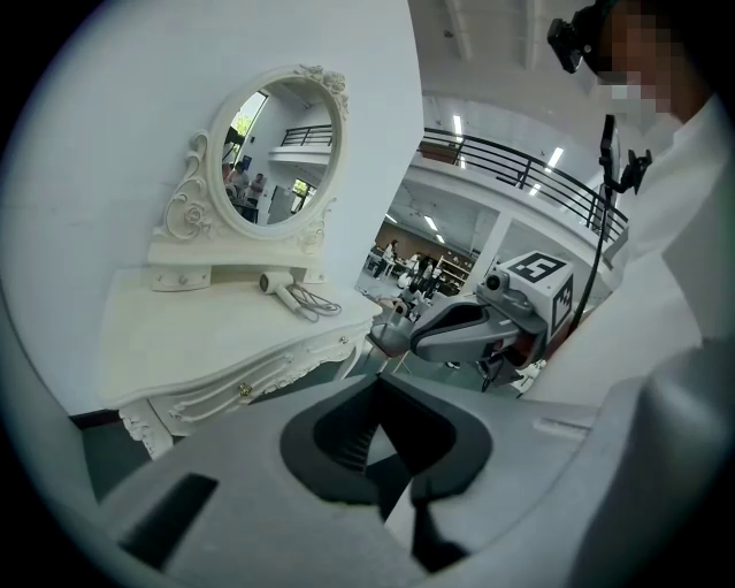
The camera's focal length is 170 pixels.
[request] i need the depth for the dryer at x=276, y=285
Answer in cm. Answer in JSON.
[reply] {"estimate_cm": 58.4}
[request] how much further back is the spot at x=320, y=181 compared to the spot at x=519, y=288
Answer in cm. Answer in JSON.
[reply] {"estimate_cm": 62.6}
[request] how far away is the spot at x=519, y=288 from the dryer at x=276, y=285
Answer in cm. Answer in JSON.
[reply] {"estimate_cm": 65.2}
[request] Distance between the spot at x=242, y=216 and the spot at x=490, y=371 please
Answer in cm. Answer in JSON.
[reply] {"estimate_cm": 82.5}
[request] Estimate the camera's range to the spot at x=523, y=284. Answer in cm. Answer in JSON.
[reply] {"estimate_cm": 13.2}
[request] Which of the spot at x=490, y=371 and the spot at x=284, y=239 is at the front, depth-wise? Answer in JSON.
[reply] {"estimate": "spot at x=490, y=371"}
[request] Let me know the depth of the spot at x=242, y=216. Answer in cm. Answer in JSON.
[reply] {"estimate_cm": 55.4}
